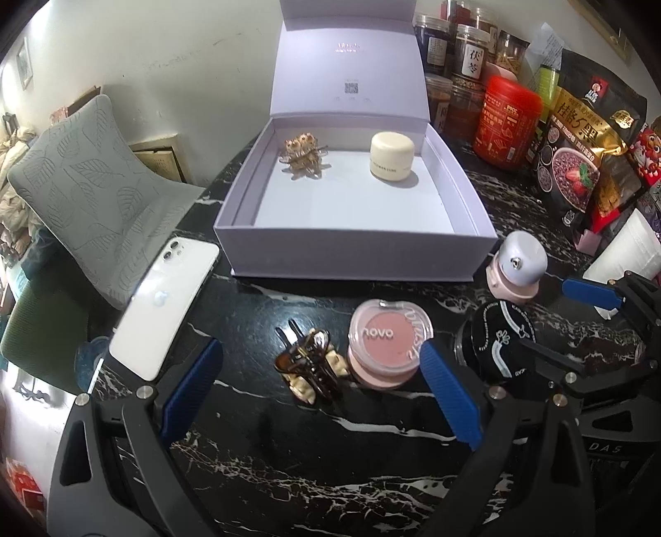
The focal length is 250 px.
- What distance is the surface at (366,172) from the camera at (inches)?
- 12 inches.
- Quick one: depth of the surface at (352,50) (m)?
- Roughly 0.28 metres.
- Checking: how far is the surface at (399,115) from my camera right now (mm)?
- 296 millimetres from the camera.
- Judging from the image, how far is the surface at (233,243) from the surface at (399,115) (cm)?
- Somewhere around 28 centimetres.
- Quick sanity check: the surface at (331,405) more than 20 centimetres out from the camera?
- no
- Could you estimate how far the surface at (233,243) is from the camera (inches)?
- Somewhere near 7 inches.
